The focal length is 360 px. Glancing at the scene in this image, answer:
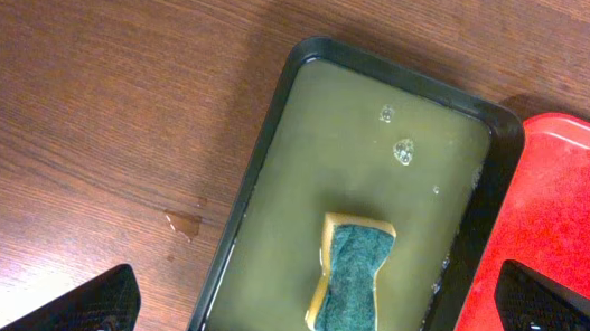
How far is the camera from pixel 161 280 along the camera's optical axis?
1.017ft

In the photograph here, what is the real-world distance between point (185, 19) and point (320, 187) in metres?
0.178

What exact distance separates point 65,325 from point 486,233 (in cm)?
27.3

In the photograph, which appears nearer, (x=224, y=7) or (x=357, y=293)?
(x=357, y=293)

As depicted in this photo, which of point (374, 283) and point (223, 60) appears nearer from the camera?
point (374, 283)

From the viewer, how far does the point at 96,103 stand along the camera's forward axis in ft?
1.001

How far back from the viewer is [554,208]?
0.989ft

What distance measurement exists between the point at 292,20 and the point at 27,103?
0.226 m

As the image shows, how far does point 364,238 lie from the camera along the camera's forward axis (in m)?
0.276

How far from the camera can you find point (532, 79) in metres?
0.301

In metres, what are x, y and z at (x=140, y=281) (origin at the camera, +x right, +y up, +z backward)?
(-0.126, -0.095, -0.310)

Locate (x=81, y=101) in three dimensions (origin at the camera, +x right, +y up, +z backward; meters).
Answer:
(-0.173, 0.053, -0.305)

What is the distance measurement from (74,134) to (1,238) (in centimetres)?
10.2

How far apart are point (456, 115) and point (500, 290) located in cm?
23.4

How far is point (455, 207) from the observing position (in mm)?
300

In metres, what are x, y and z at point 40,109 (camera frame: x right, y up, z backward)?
(-0.205, 0.046, -0.306)

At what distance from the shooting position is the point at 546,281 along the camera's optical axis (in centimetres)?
7.5

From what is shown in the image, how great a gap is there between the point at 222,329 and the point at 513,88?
322 mm

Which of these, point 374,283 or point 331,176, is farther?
point 331,176

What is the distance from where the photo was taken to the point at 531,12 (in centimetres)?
29.8

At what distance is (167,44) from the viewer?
30.3 cm
